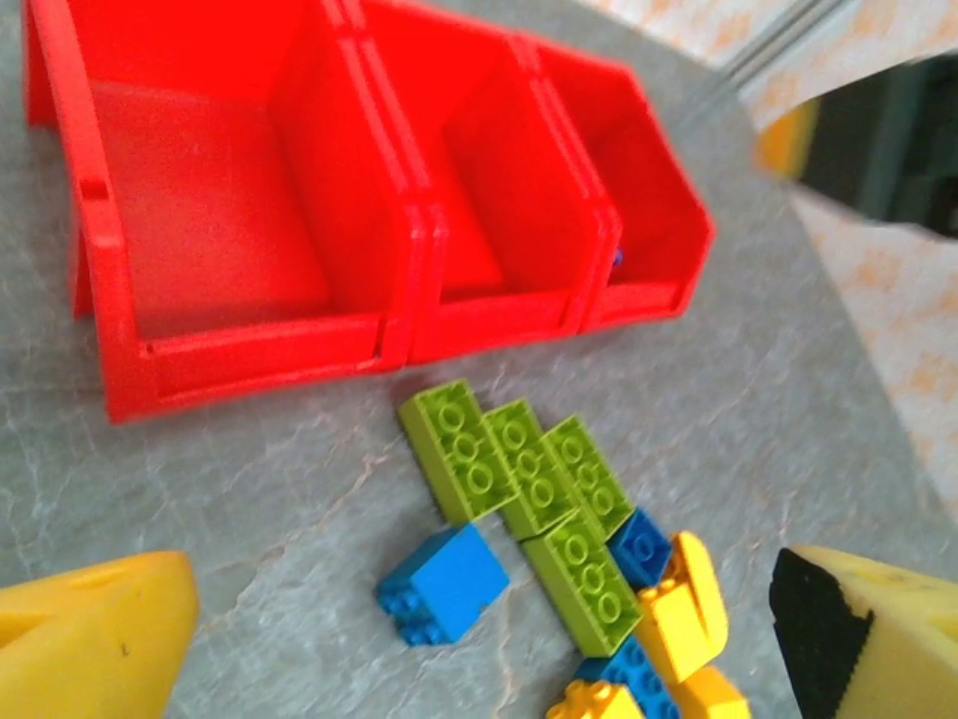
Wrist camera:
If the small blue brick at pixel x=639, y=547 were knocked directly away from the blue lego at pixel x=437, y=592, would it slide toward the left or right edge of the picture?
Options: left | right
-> right
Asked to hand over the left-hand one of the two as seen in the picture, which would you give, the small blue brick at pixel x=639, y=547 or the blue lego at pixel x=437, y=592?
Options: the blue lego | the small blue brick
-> the blue lego
